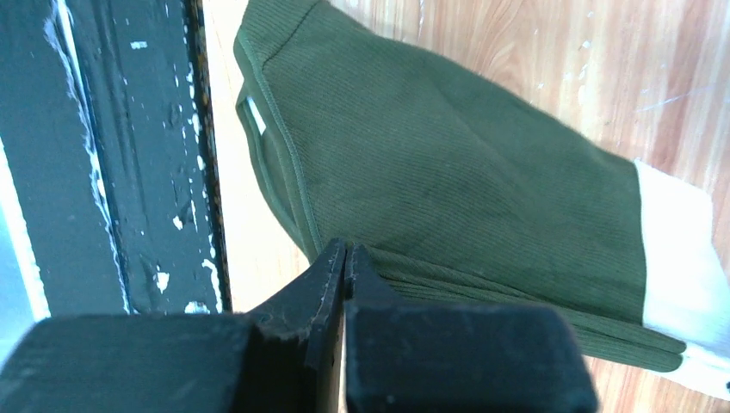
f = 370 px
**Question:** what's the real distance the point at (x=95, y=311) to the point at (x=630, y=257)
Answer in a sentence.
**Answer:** It comes to 0.354m.

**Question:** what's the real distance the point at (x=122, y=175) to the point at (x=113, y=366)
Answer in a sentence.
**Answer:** It comes to 0.233m.

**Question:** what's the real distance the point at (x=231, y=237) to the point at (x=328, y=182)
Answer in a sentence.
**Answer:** It comes to 0.078m.

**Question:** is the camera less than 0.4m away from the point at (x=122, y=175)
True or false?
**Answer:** True.

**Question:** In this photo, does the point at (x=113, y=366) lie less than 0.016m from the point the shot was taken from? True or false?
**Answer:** False.

